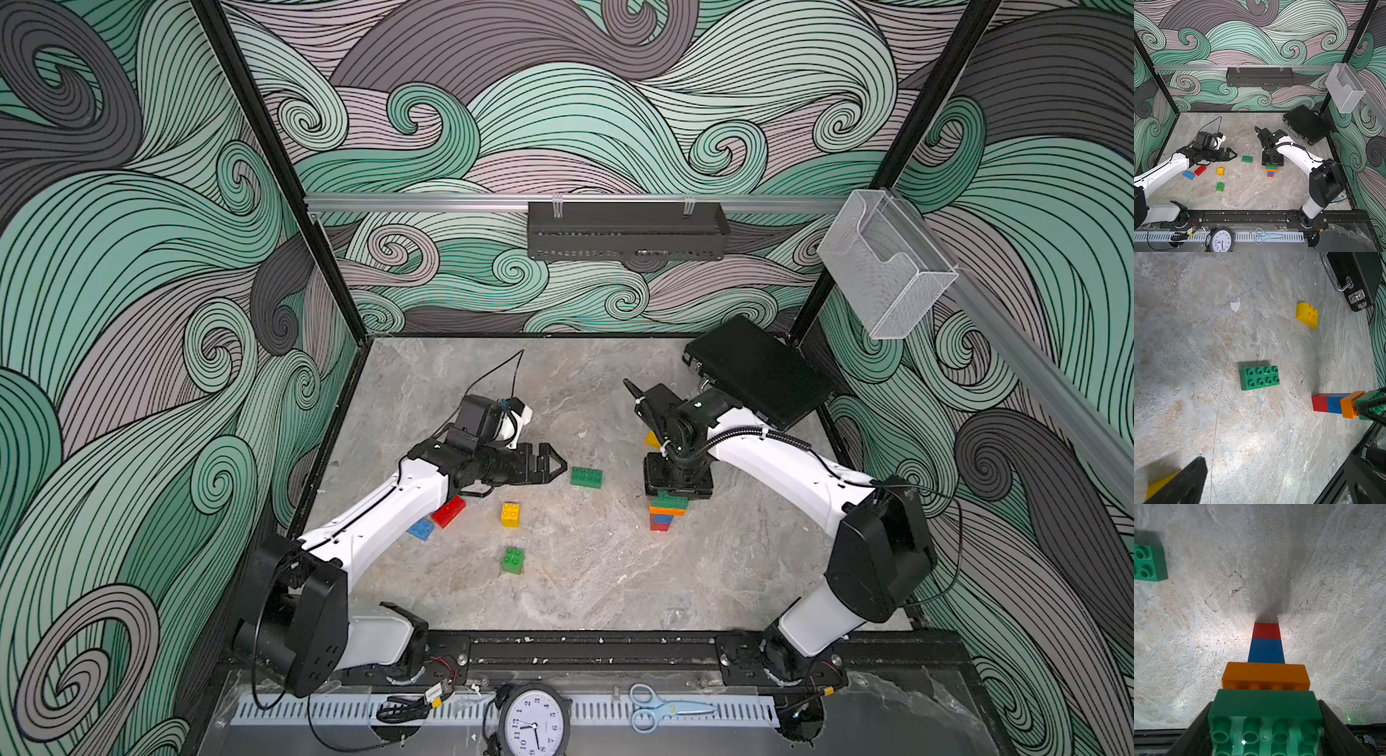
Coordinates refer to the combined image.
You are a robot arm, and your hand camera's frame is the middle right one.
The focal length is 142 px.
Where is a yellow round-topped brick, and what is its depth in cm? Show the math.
Pixel: (1307, 315)
Endpoints: (1296, 307), (1318, 321)
Span in pixels = √((1318 - 1296)² + (321 - 307)²) = 26 px
True span ≈ 5.7 cm
Distance from the camera = focal length · true span / span in pixels = 142 · 5.7 / 26 = 31.1 cm
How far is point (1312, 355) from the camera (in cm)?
34.1
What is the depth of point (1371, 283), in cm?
43.5
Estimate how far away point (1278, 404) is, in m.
0.269
